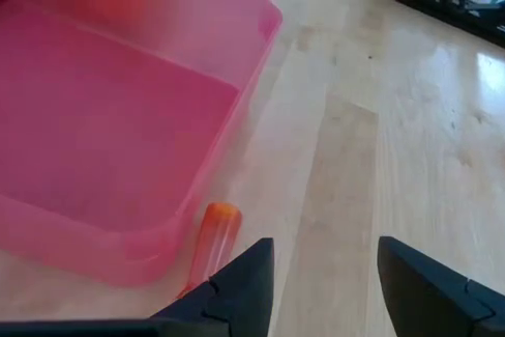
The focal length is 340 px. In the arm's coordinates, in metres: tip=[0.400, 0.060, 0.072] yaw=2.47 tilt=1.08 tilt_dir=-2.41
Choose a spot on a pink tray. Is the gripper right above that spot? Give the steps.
Pink tray: pixel (108, 83)
Going straight down, the gripper lands at: (269, 324)
Gap right in the image ≈ -0.121 m
Gap up in the image ≈ 0.144 m
Image right, in the arm's axes = (cos(yaw), sin(yaw)) = (cos(2.47), sin(2.47)) = (-0.783, 0.622)
Image up, in the arm's axes = (-sin(yaw), cos(yaw)) = (-0.622, -0.783)
Move = gap right × image right + gap up × image up = -0.121 × (-0.783, 0.622) + 0.144 × (-0.622, -0.783) = (0.005, -0.188) m
Goal = tip + move = (0.400, 0.060) + (0.005, -0.188) = (0.405, -0.128) m
Length of the move = √(0.005² + (-0.188)²) = 0.188 m
Lined up (within 0.02 m)? 0.188 ≥ 0.02, so no
